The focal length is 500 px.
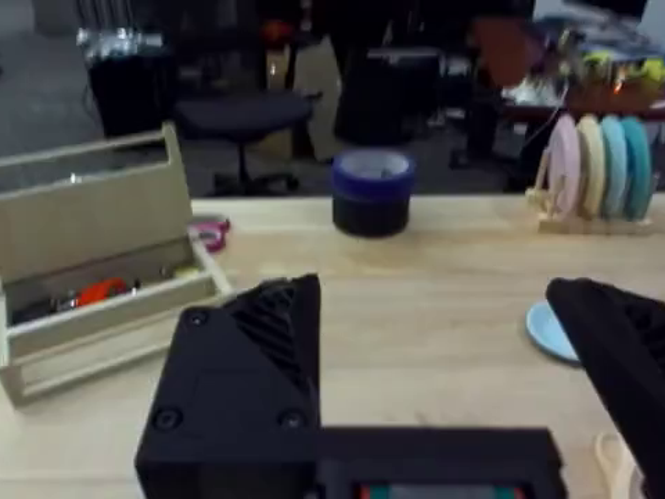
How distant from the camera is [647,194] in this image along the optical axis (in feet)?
1.869

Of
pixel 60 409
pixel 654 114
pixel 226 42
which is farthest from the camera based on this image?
pixel 226 42

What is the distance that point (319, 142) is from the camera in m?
3.011

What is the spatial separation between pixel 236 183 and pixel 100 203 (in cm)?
212.1

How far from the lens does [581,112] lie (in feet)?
4.537

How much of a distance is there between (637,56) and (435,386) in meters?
1.646

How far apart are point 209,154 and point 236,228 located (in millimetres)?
2607

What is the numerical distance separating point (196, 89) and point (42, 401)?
3.142 metres

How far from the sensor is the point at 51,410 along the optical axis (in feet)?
1.234

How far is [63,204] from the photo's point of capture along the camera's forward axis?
43.6 cm

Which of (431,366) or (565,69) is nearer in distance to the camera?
(431,366)

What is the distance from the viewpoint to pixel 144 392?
0.393 meters

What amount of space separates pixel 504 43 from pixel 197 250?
1.727 meters

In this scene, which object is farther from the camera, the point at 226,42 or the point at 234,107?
the point at 226,42

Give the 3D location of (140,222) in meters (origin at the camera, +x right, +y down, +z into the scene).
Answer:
(-0.183, -0.026, 0.478)

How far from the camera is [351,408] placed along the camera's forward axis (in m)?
0.381

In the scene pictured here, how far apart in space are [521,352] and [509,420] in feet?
0.256

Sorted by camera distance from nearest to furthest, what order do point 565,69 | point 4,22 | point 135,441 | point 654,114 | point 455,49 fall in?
point 135,441
point 654,114
point 565,69
point 455,49
point 4,22

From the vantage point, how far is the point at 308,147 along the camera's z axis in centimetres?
308.6

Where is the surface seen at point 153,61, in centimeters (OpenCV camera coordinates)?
(-103.7, -108.4, 290.3)

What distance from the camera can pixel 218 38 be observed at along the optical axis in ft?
9.408

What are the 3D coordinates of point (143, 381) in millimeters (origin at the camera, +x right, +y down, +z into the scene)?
(-153, 107, 403)

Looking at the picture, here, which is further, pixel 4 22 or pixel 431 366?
pixel 4 22
